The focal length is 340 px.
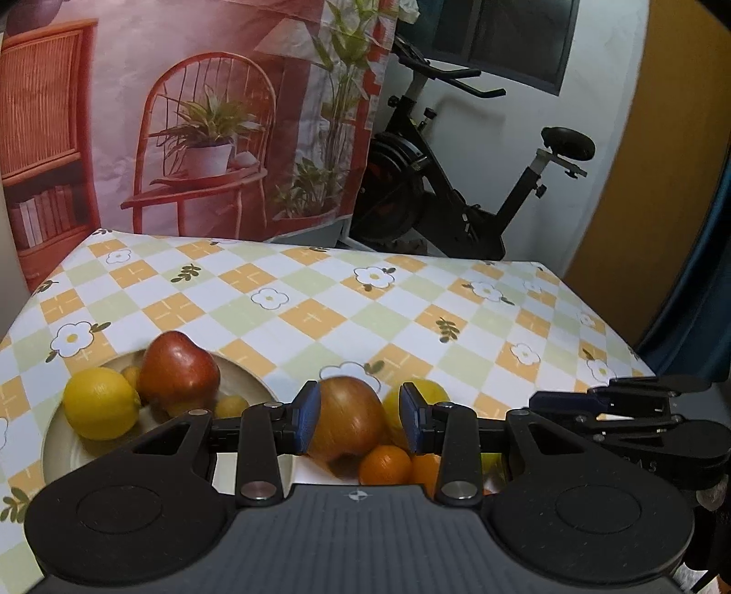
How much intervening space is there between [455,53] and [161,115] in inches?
57.39

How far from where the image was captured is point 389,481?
20.3 centimetres

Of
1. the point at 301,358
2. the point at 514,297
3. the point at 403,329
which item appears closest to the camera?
the point at 301,358

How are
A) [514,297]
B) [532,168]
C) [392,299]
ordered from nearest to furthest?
[392,299] < [514,297] < [532,168]

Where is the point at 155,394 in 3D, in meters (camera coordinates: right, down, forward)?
(-0.143, 0.060, 0.204)

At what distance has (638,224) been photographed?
663 mm

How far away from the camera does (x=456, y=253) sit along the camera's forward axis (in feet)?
4.529

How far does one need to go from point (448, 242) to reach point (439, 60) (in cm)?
95.4

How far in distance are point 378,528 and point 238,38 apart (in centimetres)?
93.4

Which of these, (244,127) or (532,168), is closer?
(244,127)

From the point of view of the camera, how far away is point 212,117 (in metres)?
0.688

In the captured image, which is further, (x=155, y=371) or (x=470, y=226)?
(x=470, y=226)

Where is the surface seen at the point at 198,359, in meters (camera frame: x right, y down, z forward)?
(-0.113, 0.036, 0.221)

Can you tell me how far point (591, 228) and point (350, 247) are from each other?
1.004 metres

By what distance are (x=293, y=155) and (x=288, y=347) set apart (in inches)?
33.79

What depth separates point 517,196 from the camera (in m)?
1.104

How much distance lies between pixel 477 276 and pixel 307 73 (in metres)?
0.795

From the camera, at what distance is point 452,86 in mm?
1296

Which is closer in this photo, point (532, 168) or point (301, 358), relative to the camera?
point (301, 358)

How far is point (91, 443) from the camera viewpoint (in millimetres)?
183

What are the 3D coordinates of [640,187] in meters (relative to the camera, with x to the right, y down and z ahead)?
(0.740, -0.320, 0.625)

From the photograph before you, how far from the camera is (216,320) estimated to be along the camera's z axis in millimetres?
339

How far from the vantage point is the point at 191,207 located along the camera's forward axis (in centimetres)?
78.7
